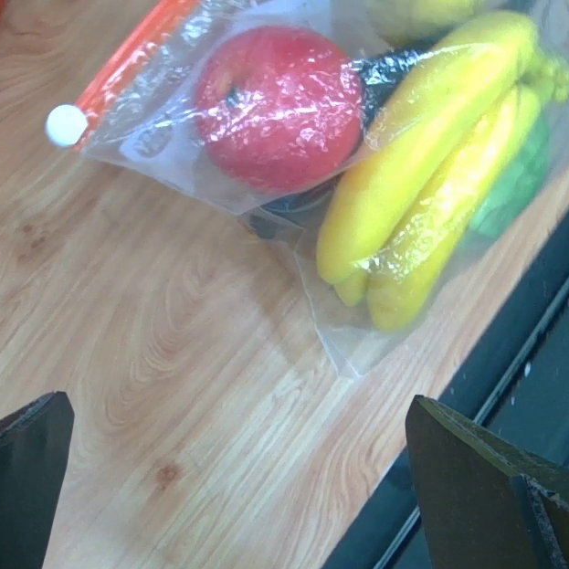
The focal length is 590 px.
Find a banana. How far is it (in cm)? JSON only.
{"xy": [418, 249], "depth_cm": 28.5}
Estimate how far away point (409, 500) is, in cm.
39.9
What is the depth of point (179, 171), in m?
0.286
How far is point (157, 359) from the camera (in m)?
0.377
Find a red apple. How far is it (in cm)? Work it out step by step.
Pixel: (280, 85)
Edge pixels: (196, 110), (362, 110)
Apparent size = 362 - 196 = 166 px
Real size ~ 7.6 cm
Distance from the camera = focal length * real size / apparent size = 590 * 7.6 / 166 = 27.0 cm
